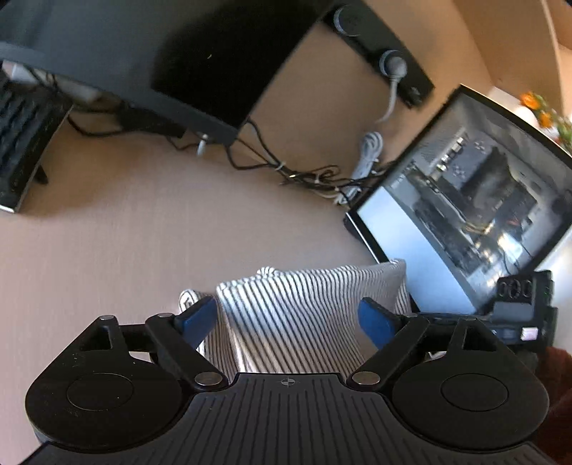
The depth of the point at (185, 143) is 0.369 m.
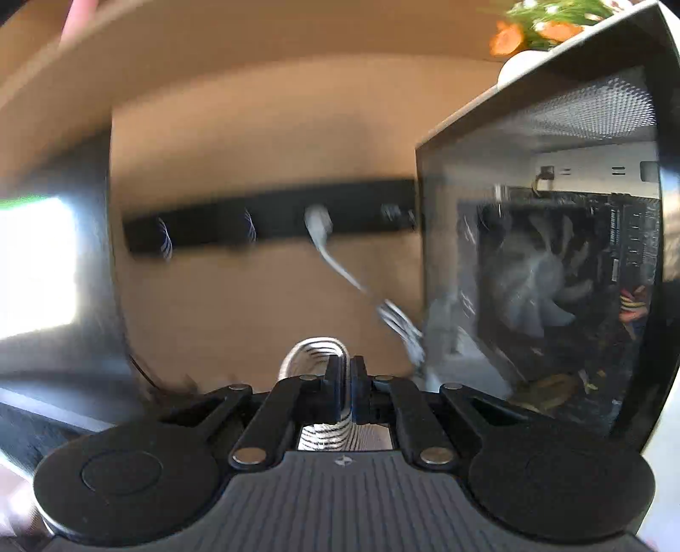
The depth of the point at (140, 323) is 0.480 m.
